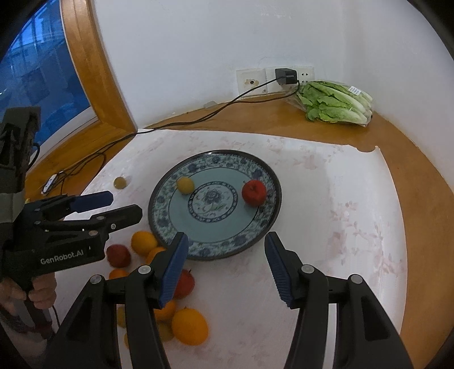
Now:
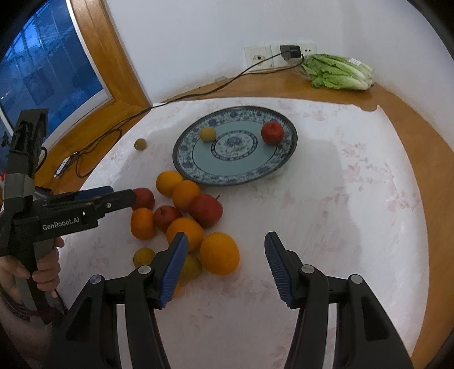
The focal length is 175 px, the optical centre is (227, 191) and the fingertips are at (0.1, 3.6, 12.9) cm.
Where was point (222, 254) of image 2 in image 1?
[192, 326]
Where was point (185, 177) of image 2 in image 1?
[159, 243]
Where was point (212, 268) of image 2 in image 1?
[183, 338]
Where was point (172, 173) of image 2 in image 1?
[146, 235]
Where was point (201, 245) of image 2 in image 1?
[173, 316]
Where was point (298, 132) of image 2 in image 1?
[284, 188]
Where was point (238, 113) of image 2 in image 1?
[221, 158]
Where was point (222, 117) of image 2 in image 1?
[204, 161]
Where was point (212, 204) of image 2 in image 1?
[185, 276]
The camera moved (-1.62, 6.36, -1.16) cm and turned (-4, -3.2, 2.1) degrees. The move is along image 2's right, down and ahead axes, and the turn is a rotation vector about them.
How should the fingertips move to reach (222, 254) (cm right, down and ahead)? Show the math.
In image 1: (192, 326)
Lens distortion: too large to triangulate
Depth: about 13.3 cm
Right of the camera: about -0.4 cm
Down from the camera: about 5.0 cm
Offset = (right, down, depth) - fingertips = (-0.4, 5.0, 13.3) - (0.1, 3.6, 12.9) = (-0.5, 1.4, 0.4) cm
Between the fingers? maybe
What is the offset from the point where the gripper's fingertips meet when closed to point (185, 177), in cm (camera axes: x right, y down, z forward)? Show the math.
In image 1: (159, 243)
Lens distortion: small
Corrected for the turn = (159, 243) rotated by (4, 3.2, -2.1) degrees = (173, 231)
Shift in y = 231 - 177 = 54 px
Pixels from centre = 231 - 191 = 40 px
Depth = (focal length * move down - pixels from centre * move ahead) / shift = (175 * 6.36 - 40 * (-1.16)) / 54 = (1113 - (-46.4)) / 54 = 1159.4 / 54 = 21.5 cm
Right of the camera = (x - centre x) * depth / focal length = (185 - 227) * 21.5 / 175 = -5.2 cm
Down from the camera = (y - centre y) * depth / focal length = (177 - 191) * 21.5 / 175 = -1.7 cm
Offset = (right, down, depth) - fingertips = (-5.2, -1.7, 21.5) - (0.1, 3.6, 12.9) = (-5.3, -5.3, 8.6) cm
Between the fingers? no
